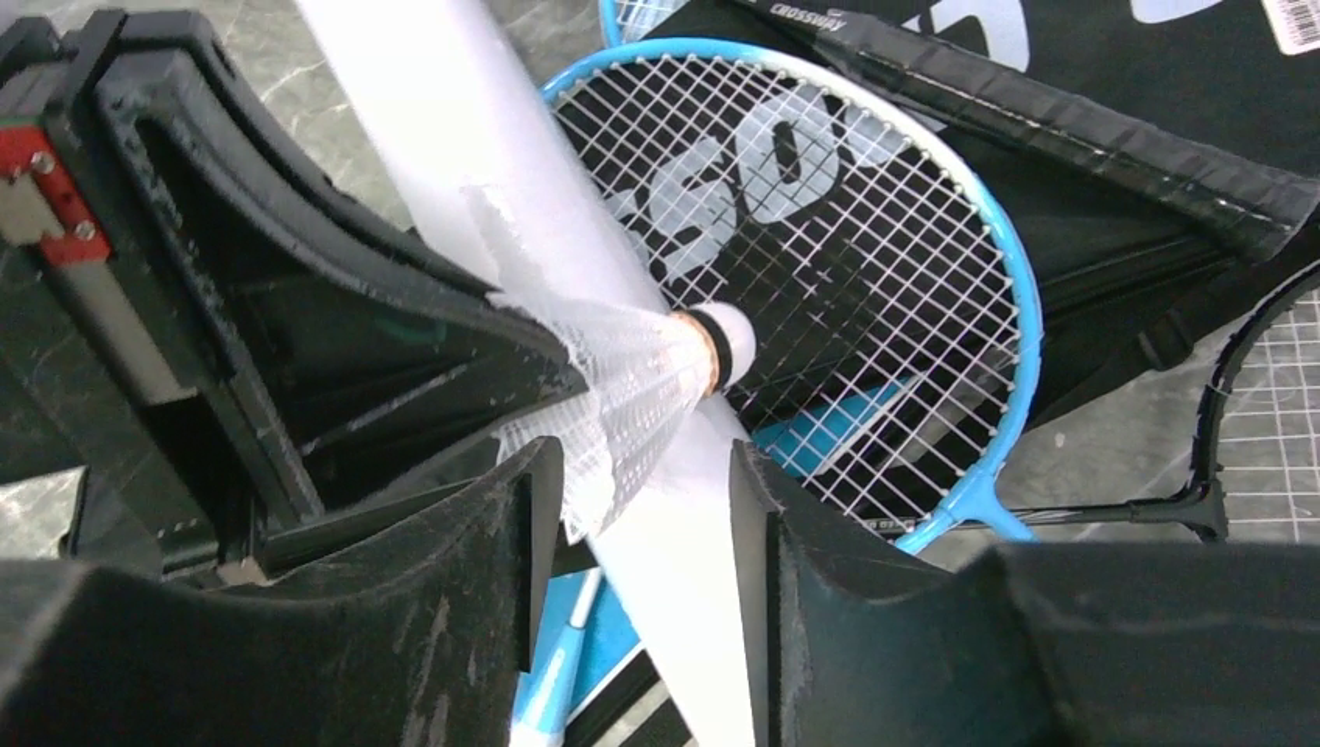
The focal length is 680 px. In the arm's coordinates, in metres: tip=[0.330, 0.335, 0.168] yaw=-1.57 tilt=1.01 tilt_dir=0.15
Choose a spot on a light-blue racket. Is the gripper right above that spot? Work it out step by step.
Light-blue racket: pixel (803, 210)
Going straight down, the gripper lands at: (672, 455)
Offset right in the image ≈ 0.031 m
Offset up in the image ≈ 0.098 m
Image right, in the arm's axes = (cos(yaw), sin(yaw)) = (cos(-1.57), sin(-1.57)) = (0.001, -1.000)
Image up, in the arm's axes = (-sin(yaw), cos(yaw)) = (1.000, 0.001)
Move = offset right × image right + offset up × image up = 0.031 × (0.001, -1.000) + 0.098 × (1.000, 0.001) = (0.098, -0.031) m
Target = tip + move = (0.330, 0.335) + (0.098, -0.031) = (0.428, 0.304) m
Distance to move = √(0.098² + (-0.031)²) = 0.103 m
Lined up (within 0.02 m)? 0.103 ≥ 0.02, so no
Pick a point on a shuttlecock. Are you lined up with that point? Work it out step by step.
Shuttlecock: pixel (657, 361)
Going straight down, the gripper lands at: (672, 455)
Offset right in the image ≈ -0.003 m
Offset up in the image ≈ 0.024 m
Image right, in the arm's axes = (cos(yaw), sin(yaw)) = (cos(-1.57), sin(-1.57)) = (0.001, -1.000)
Image up, in the arm's axes = (-sin(yaw), cos(yaw)) = (1.000, 0.001)
Move = offset right × image right + offset up × image up = -0.003 × (0.001, -1.000) + 0.024 × (1.000, 0.001) = (0.024, 0.003) m
Target = tip + move = (0.330, 0.335) + (0.024, 0.003) = (0.354, 0.338) m
Distance to move = √(0.024² + 0.003²) = 0.024 m
Lined up (within 0.02 m)? 0.024 ≥ 0.02, so no
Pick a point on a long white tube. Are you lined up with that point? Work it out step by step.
Long white tube: pixel (502, 201)
Going straight down, the gripper lands at: (672, 455)
Offset right in the image ≈ -0.059 m
Offset up in the image ≈ 0.079 m
Image right, in the arm's axes = (cos(yaw), sin(yaw)) = (cos(-1.57), sin(-1.57)) = (0.001, -1.000)
Image up, in the arm's axes = (-sin(yaw), cos(yaw)) = (1.000, 0.001)
Move = offset right × image right + offset up × image up = -0.059 × (0.001, -1.000) + 0.079 × (1.000, 0.001) = (0.079, 0.059) m
Target = tip + move = (0.330, 0.335) + (0.079, 0.059) = (0.409, 0.394) m
Distance to move = √(0.079² + 0.059²) = 0.099 m
Lined up (within 0.02 m)? 0.099 ≥ 0.02, so no
